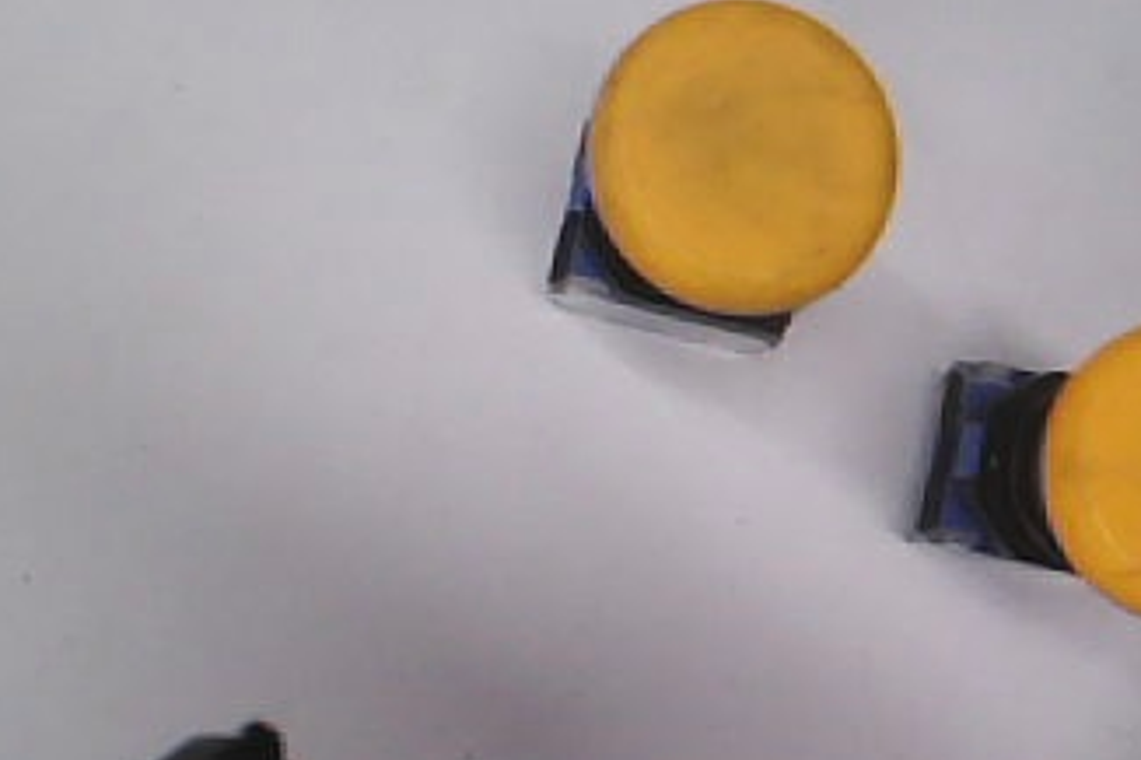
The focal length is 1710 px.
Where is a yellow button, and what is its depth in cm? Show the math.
Position in the image: (743, 124)
Opposite edges: (743, 1), (743, 313)
Apparent size = 313 - 1 = 312 px
Physical size ~ 3.8 cm
Depth = focal length * physical size / apparent size = 1710 * 3.8 / 312 = 20.8 cm
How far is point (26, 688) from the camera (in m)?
0.260
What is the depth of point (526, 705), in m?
0.273
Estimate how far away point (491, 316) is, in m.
0.275
